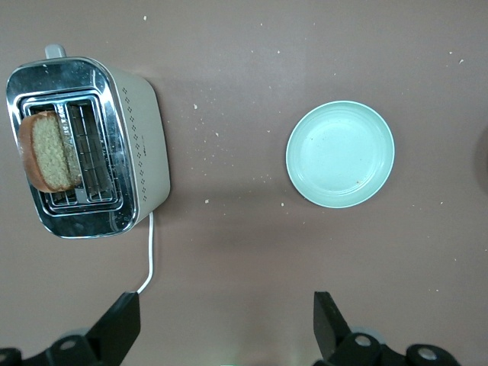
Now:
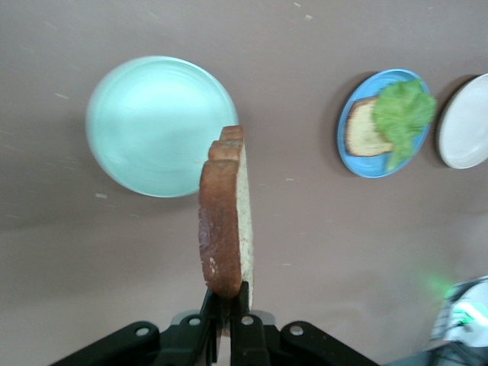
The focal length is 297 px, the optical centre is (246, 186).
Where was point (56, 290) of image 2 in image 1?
[237, 276]
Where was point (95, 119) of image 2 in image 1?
[285, 145]
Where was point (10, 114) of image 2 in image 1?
[234, 141]
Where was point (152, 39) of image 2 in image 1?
[331, 87]
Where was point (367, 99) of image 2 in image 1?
out of view
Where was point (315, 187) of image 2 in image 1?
[468, 213]
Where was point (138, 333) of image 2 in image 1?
on the gripper
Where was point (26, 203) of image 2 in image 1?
[230, 204]
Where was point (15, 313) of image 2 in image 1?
[208, 289]
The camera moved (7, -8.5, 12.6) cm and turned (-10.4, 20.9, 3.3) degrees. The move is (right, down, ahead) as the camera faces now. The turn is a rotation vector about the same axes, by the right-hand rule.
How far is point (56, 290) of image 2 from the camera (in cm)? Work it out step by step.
Same point in image 1: (237, 276)
Lens distortion: small
With the camera's turn undone = (237, 276) rotated by (10.4, -20.9, -3.3) degrees = (129, 227)
Disparity in x = 129 − 56 = 73 px
Pixels from centre = 129 − 246 = -117 px
Depth = (focal length × move right − pixels from centre × move ahead) / disparity = (297 × 7 − (-117) × 12.6) / 73 = (2079 − (-1474.2)) / 73 = 3553.2 / 73 = 48.7 cm
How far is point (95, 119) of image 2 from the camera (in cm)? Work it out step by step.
Same point in image 1: (285, 145)
Lens distortion: small
With the camera's turn undone = (285, 145) rotated by (10.4, -20.9, -3.3) degrees = (170, 87)
Disparity in x = 170 − 95 = 75 px
Pixels from centre = 170 − 246 = -76 px
Depth = (focal length × move right − pixels from centre × move ahead) / disparity = (297 × 7 − (-76) × 12.6) / 75 = (2079 − (-957.6)) / 75 = 3036.6 / 75 = 40.5 cm
